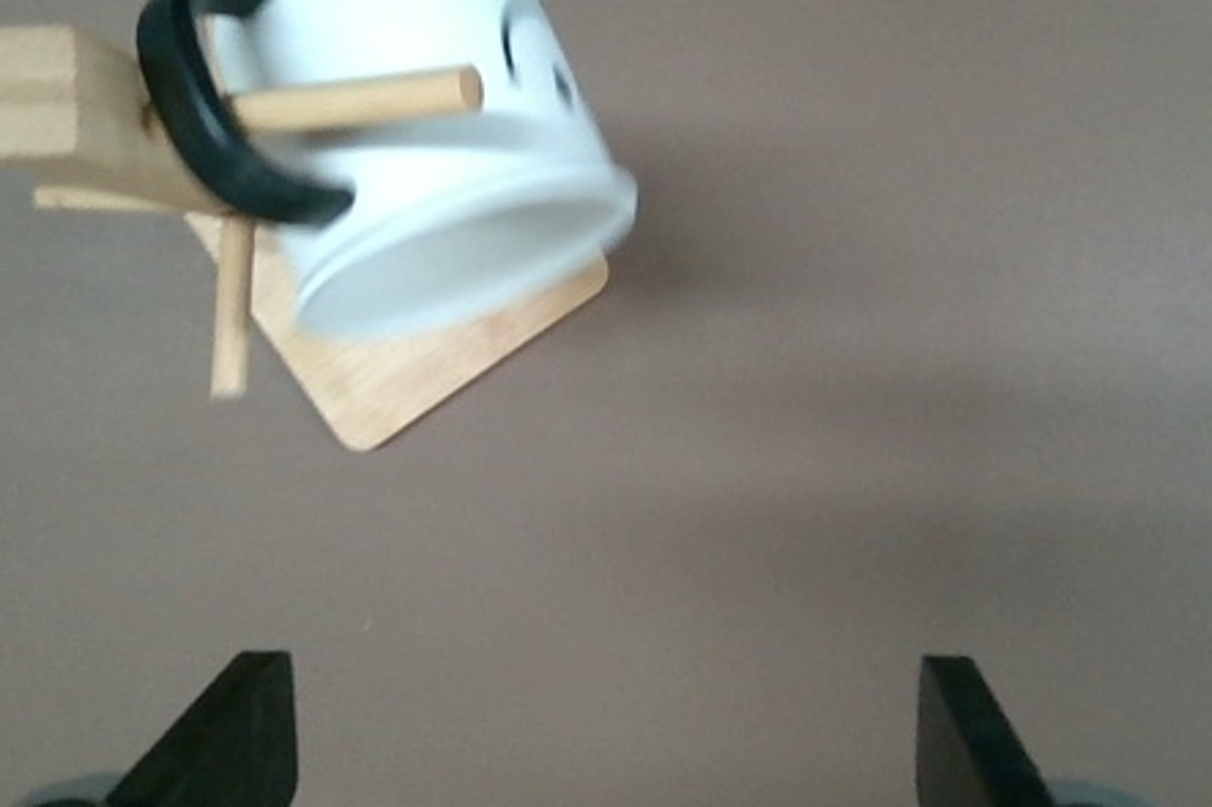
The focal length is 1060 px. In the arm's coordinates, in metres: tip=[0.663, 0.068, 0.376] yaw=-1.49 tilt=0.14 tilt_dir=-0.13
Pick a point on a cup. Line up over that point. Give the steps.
Cup: pixel (480, 206)
Spot straight below the gripper: (635, 468)
Error right in the image: about -0.030 m
Error up in the image: about 0.090 m
Image right, in the arm's axes = (cos(yaw), sin(yaw)) = (cos(-1.49), sin(-1.49)) = (0.081, -0.997)
Image up, in the arm's axes = (-sin(yaw), cos(yaw)) = (0.997, 0.081)
Move = error right * image right + error up * image up = -0.030 * (0.081, -0.997) + 0.090 * (0.997, 0.081) = (0.087, 0.037) m
Target = tip + move = (0.663, 0.068) + (0.087, 0.037) = (0.750, 0.105) m
Distance to move = sqrt(0.087^2 + 0.037^2) = 0.095 m
Lined up before the move (within 0.02 m)? 0.095 >= 0.02, so no
